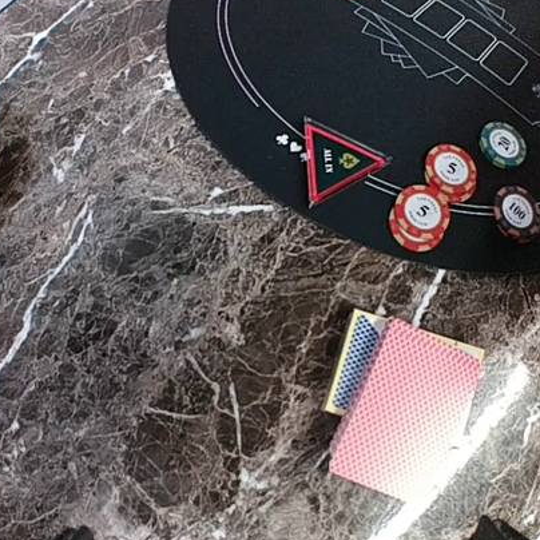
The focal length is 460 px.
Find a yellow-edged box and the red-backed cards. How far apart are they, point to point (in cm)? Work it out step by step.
Yellow-edged box: at (350, 358), depth ≈ 27.2 cm
Red-backed cards: at (407, 405), depth ≈ 25.2 cm
Gap across the image ≈ 3.9 cm
Depth gap = 27.2 - 25.2 = 2.0 cm
Straight-line distance = √(gap across the image² + depth gap²) = √(3.9² + 2.0²) = 4.4 cm
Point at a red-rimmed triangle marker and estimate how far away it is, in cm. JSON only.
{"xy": [340, 158], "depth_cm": 30.7}
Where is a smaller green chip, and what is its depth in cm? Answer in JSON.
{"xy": [503, 143], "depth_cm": 30.8}
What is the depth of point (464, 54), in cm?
33.1
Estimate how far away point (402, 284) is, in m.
0.300
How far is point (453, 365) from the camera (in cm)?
25.5
